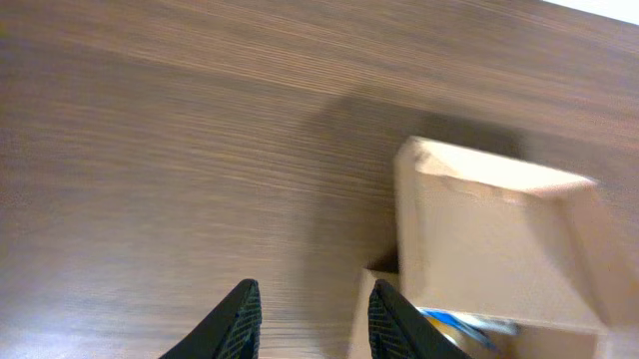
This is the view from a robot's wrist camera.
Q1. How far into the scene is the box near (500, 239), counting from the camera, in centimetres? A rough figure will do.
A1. 31 cm

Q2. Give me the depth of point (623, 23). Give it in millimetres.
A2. 392 mm

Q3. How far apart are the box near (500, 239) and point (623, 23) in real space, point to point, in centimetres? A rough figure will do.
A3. 33 cm

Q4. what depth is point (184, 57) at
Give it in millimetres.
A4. 312 mm

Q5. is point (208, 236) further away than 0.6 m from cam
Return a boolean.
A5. False

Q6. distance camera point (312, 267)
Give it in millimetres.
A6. 341 mm

